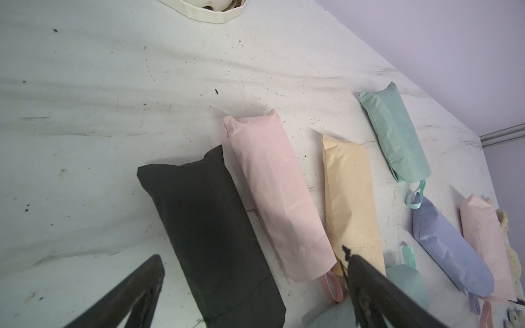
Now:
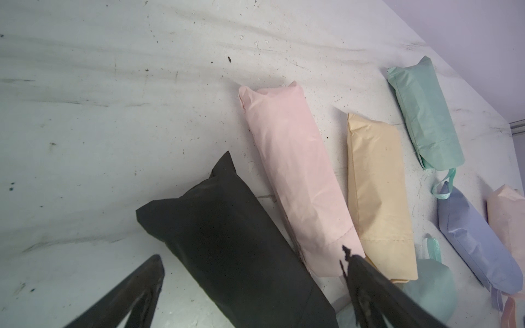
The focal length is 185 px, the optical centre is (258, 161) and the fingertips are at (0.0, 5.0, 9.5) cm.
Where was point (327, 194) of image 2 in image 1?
[300, 207]
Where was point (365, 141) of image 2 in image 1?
[336, 159]
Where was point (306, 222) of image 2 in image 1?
[283, 232]
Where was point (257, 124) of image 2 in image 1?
[239, 148]
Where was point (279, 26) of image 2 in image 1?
[260, 61]
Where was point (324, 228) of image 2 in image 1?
[299, 237]
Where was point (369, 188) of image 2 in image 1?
[341, 200]
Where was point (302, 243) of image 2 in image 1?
[279, 251]
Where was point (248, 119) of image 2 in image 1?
[232, 144]
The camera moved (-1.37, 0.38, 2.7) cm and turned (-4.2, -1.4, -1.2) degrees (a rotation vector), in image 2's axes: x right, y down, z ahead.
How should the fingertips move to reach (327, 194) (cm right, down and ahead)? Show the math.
Match in image 1: (300, 207)
Lens distortion: small
With the camera's turn undone = (300, 207) rotated by (4.2, 1.4, 1.2) degrees = (303, 194)
Disparity in x = 303 − 327 = -24 px
Pixels from centre = 303 − 258 = 45 px
Depth = (focal length × move right − pixels from centre × move ahead) ÷ disparity = (185 × (-1.37) − 45 × 2.7) ÷ (-24) = (-253.45 − 121.5) ÷ (-24) = -374.95 ÷ (-24) = 15.6 cm
Right of the camera ≈ 5.9 cm
Down from the camera ≈ 2.6 cm
Offset = (right, down, depth) − fingertips = (5.9, 2.6, 15.6) − (0.0, 5.0, 9.5) = (5.9, -2.4, 6.1) cm
Would closing now pinch that exact spot? no
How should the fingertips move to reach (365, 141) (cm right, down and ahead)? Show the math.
Match in image 1: (336, 159)
Lens distortion: small
With the camera's turn undone = (336, 159) rotated by (4.2, 1.4, 1.2) degrees = (342, 147)
Disparity in x = 342 − 365 = -23 px
Pixels from centre = 342 − 258 = 84 px
Depth = (focal length × move right − pixels from centre × move ahead) ÷ disparity = (185 × (-1.37) − 84 × 2.7) ÷ (-23) = (-253.45 − 226.8) ÷ (-23) = -480.25 ÷ (-23) = 20.9 cm
Right of the camera ≈ 12.1 cm
Down from the camera ≈ -2.1 cm
Offset = (right, down, depth) − fingertips = (12.1, -2.1, 20.9) − (0.0, 5.0, 9.5) = (12.1, -7.1, 11.4) cm
Would closing now pinch that exact spot? no
